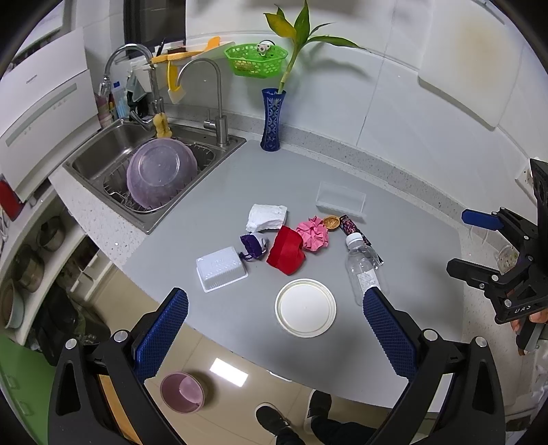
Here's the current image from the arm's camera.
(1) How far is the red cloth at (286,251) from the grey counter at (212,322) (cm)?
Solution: 16.1 cm or so.
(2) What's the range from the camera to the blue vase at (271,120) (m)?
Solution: It's 0.489 m away.
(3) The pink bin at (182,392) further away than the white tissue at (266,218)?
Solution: Yes
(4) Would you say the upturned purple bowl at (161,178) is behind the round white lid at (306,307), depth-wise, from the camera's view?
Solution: Yes
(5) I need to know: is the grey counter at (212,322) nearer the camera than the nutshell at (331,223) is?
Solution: Yes
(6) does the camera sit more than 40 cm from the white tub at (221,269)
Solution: No
